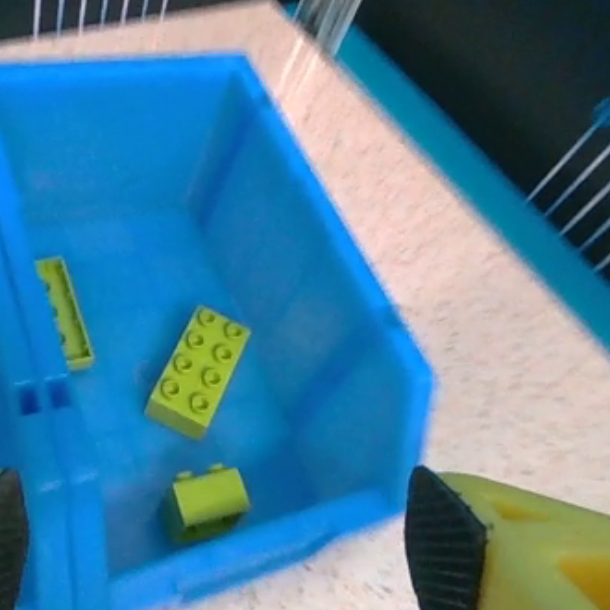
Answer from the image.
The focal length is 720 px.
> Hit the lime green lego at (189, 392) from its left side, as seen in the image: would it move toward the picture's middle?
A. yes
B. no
A
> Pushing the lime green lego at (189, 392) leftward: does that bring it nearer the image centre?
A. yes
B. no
B
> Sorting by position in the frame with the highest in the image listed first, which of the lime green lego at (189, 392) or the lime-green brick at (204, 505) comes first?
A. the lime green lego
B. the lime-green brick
A
